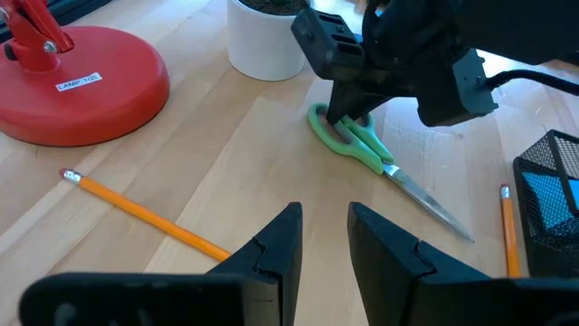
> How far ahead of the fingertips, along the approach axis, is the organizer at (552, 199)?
5.3 inches.
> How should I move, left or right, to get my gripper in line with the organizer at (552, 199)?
Right.
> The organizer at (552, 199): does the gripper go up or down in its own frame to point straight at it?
Down.
